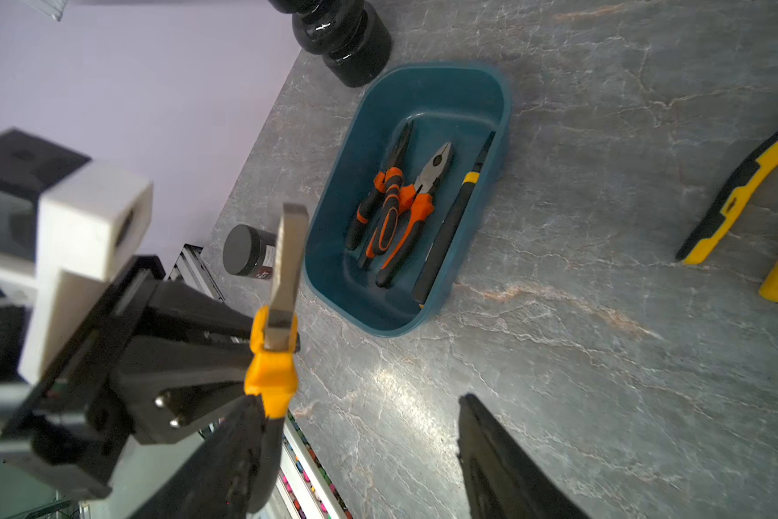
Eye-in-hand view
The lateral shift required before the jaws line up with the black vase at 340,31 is 2 centimeters to the left.
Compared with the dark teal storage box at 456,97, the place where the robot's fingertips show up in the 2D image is lower.
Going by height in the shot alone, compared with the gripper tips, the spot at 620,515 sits lower.
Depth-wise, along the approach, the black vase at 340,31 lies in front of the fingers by 36 centimeters.
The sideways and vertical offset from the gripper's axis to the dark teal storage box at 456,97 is 10 centimeters to the right and 7 centimeters up.
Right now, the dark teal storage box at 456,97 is 31 centimeters from the gripper tips.
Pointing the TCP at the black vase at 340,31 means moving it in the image up.
